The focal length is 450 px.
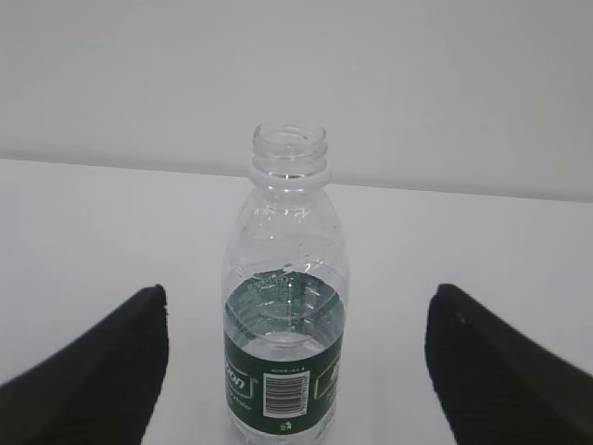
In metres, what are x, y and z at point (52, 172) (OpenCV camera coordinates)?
(-0.279, -0.037, 0.518)

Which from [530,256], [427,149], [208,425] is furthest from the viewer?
[427,149]

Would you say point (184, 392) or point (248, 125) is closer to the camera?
point (184, 392)

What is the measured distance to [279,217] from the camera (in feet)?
0.601

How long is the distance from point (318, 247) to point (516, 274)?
16.8 centimetres

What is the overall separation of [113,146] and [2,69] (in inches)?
5.41

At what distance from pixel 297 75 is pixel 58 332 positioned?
319mm

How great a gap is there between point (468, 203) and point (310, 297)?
13.57 inches

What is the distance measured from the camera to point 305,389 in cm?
20.9

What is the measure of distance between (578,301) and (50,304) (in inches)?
15.74

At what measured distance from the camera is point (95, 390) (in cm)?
7.7

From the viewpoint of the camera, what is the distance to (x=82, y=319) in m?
0.325

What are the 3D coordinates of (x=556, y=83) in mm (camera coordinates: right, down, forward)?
(255, -120, 454)

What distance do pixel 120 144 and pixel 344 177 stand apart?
10.47 inches

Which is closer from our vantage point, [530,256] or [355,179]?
[530,256]

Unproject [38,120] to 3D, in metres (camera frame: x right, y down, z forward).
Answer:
(-0.301, -0.099, 0.530)

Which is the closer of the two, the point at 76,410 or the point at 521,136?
the point at 76,410

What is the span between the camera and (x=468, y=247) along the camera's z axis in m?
0.415

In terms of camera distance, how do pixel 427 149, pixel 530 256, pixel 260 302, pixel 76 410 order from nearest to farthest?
pixel 76 410
pixel 260 302
pixel 530 256
pixel 427 149

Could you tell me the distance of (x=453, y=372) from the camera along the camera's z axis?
0.097m

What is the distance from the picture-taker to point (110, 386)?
82 millimetres

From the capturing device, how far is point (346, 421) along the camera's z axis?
0.262m

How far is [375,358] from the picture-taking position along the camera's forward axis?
0.990 feet
